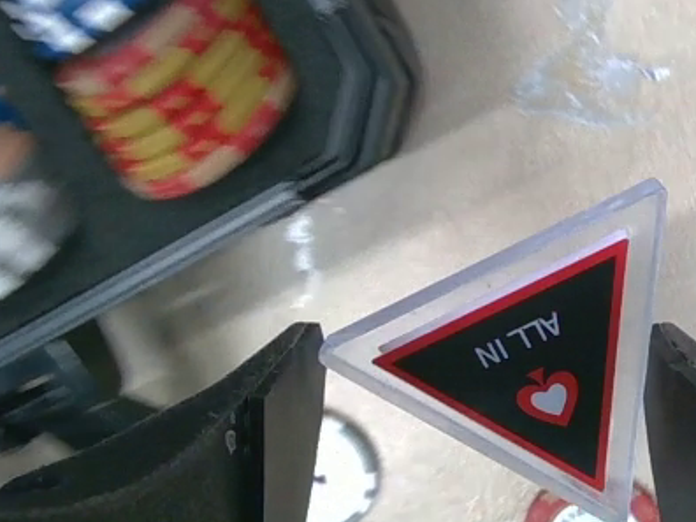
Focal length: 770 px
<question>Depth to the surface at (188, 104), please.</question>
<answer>Roughly 5.4 inches.</answer>
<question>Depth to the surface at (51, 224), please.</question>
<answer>Roughly 6.2 inches.</answer>
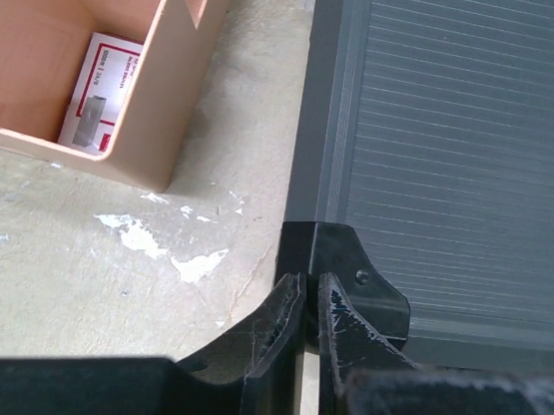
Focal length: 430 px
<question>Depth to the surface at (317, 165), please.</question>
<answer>Roughly 6.1 inches.</answer>
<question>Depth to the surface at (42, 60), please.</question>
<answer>Roughly 8.6 inches.</answer>
